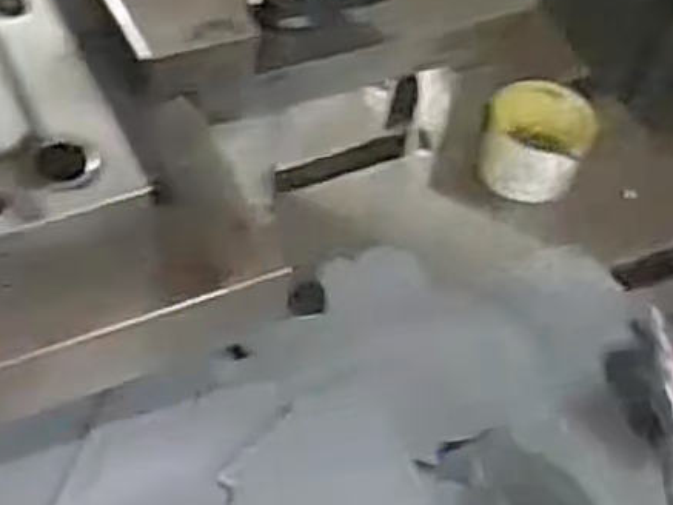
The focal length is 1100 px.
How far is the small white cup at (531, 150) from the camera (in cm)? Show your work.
Endpoints: (538, 80), (538, 205)
Real size ~ 8.3 cm
Size in pixels = 205 - 80 = 125 px
Depth = focal length * real size / size in pixels = 1100 * 8.3 / 125 = 73.0 cm
